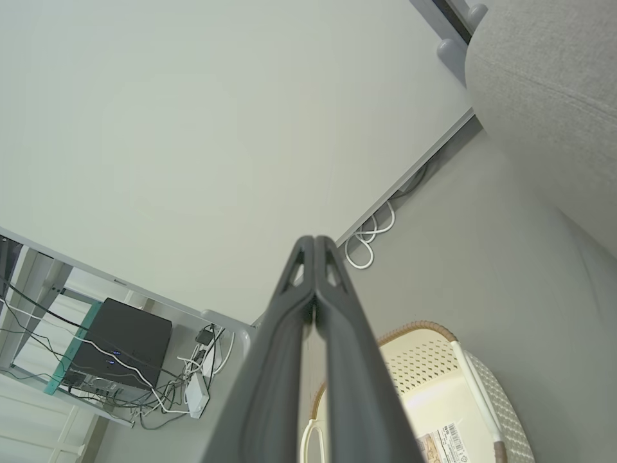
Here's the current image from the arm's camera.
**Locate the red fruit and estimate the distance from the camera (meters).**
I don't see any red fruit in this image.

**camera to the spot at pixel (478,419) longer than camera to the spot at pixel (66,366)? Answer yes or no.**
no

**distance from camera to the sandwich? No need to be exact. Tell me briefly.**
I don't see the sandwich anywhere in the frame.

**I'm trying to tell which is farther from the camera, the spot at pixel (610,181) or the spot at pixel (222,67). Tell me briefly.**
Farther: the spot at pixel (222,67)

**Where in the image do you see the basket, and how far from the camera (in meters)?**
(422,360), 0.50 m

